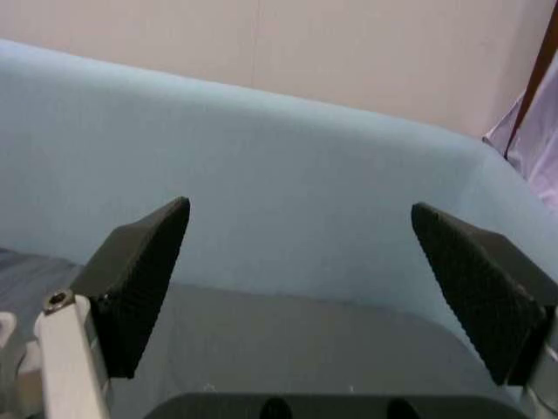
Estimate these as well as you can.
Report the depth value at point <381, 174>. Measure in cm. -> 38.3 cm
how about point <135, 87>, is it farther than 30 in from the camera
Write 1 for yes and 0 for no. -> 0
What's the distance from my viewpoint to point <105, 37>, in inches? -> 24.7 in
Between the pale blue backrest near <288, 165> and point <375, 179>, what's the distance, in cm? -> 12.0 cm
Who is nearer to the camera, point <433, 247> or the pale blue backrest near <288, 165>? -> point <433, 247>
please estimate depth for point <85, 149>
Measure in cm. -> 37.2 cm
